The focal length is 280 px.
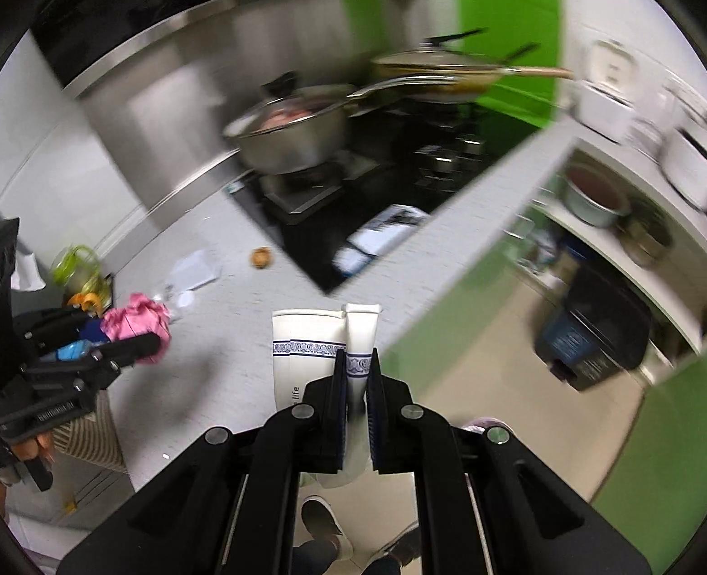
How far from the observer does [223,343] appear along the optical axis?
1.112 feet

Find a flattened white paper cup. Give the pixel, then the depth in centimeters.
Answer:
[317,345], 14.8 centimeters

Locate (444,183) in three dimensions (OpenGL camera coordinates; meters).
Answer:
(0.155, 0.177, -0.436)

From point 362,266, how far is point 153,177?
1.666ft

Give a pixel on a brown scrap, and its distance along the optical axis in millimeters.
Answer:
(260, 257), 398 millimeters

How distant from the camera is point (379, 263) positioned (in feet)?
1.21

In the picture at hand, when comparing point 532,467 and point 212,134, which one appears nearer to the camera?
point 532,467

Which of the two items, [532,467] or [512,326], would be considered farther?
[512,326]

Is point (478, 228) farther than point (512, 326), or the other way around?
point (512, 326)

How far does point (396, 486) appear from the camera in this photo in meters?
0.80

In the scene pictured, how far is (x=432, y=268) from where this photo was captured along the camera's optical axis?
1.149 ft

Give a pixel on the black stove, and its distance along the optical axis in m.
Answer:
(398, 187), 0.445 m

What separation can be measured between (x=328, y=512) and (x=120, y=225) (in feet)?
3.58

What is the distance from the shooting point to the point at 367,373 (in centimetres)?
11.0

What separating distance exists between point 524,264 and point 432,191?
919mm

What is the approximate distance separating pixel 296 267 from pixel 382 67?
1.653 feet

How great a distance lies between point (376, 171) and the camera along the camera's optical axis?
482 millimetres

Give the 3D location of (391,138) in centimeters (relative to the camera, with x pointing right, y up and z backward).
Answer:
(8.4, 33.0, -55.4)

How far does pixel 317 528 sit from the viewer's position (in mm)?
723

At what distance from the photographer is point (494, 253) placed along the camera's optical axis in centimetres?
42.6
